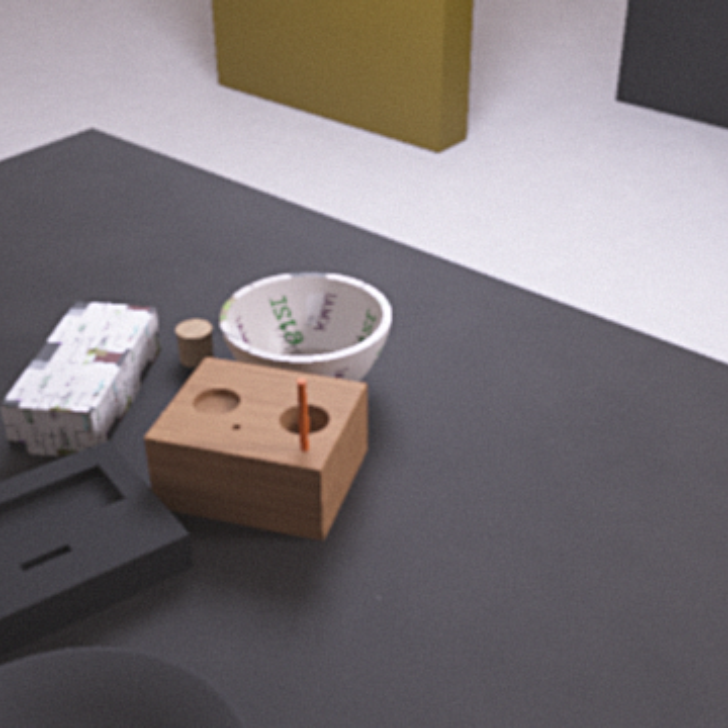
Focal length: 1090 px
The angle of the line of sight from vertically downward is 56°.
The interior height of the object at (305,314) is 4 centimetres.
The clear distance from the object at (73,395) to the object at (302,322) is 6 centimetres.
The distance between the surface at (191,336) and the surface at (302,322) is 8 centimetres.
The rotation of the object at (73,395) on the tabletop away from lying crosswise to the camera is 82°.
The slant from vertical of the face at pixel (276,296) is 15°.
